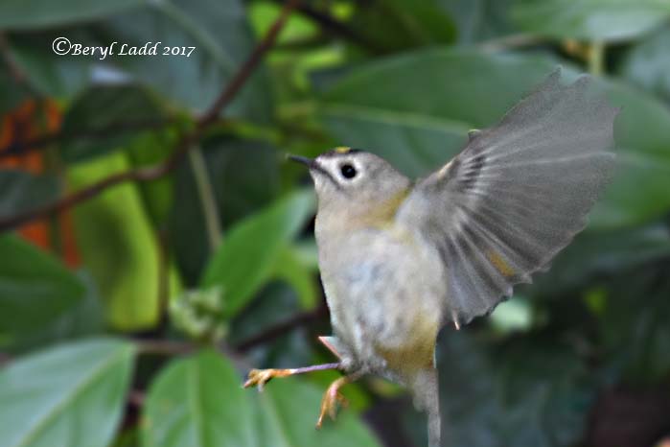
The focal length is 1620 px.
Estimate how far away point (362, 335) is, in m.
0.366
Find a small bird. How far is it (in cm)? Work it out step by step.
Pixel: (449, 237)
Edges: (259, 387), (601, 99)
Apparent size = sqrt((601 - 259)^2 + (387 - 99)^2) = 447 px
Physical size: about 10.0 cm
Depth = focal length * physical size / apparent size = 1620 * 10.0 / 447 = 36.2 cm
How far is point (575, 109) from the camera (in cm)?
32.6
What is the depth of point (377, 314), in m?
0.366
